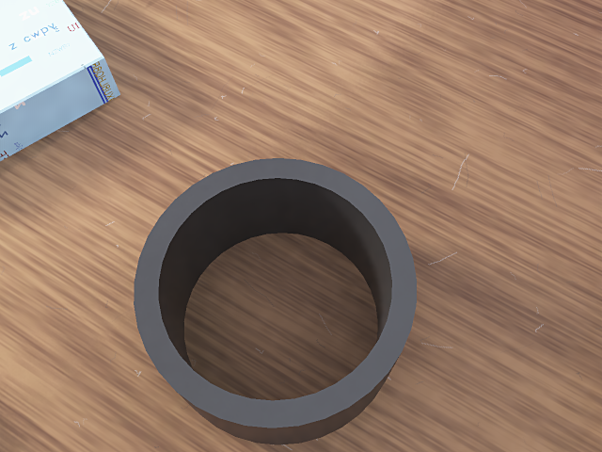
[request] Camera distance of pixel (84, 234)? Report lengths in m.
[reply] 0.273 meters.
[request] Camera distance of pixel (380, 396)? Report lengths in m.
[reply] 0.245 meters.
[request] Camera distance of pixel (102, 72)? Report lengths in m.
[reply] 0.283 meters.
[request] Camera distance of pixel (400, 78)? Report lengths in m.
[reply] 0.304 meters.
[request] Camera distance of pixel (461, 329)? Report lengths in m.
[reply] 0.256 meters.
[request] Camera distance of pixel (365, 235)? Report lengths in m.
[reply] 0.234 meters.
